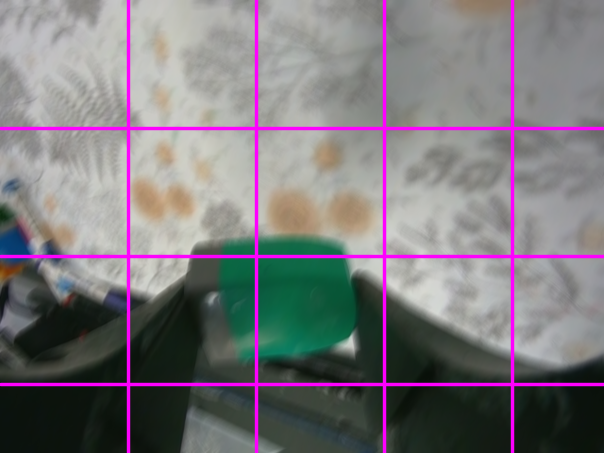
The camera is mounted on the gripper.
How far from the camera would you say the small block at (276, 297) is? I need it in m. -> 0.126
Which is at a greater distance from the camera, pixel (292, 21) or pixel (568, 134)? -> pixel (292, 21)
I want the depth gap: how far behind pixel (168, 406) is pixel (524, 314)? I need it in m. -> 0.127
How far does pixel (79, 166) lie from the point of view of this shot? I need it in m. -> 0.375
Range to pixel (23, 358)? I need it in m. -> 0.467
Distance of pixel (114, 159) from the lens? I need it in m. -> 0.343
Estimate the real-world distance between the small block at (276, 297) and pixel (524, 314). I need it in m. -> 0.163
